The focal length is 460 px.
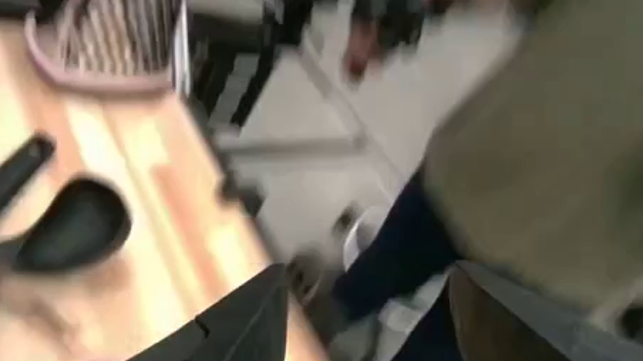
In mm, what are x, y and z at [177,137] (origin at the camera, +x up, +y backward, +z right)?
(52, -563, -173)

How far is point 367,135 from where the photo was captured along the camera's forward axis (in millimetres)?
2493

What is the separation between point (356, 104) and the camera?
8.685ft

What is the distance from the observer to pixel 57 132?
481mm

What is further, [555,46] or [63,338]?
[555,46]

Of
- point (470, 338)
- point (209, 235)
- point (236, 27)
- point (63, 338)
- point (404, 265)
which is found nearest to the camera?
point (470, 338)

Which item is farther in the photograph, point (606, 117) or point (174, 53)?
point (174, 53)

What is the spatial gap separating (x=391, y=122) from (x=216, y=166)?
87.13 inches

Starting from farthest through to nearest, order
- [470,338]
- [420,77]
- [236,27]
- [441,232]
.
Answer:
1. [420,77]
2. [441,232]
3. [236,27]
4. [470,338]

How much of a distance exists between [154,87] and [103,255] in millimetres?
275

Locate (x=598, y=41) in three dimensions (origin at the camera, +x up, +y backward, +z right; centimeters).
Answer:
(15.4, -50.9, 30.8)

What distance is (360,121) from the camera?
255.6 cm

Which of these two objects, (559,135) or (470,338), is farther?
(559,135)

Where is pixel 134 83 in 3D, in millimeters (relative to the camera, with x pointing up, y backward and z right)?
(115, -558, -222)

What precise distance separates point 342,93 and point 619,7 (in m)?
2.189

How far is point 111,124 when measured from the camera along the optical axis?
0.523 meters

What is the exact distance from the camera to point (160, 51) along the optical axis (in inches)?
22.01

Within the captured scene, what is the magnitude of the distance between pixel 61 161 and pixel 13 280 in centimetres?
13.7

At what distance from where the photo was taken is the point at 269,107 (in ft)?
7.173

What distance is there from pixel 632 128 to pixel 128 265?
53.6 cm

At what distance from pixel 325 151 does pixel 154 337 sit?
1834 millimetres

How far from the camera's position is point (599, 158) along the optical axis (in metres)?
0.517

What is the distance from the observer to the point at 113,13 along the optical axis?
0.488 metres
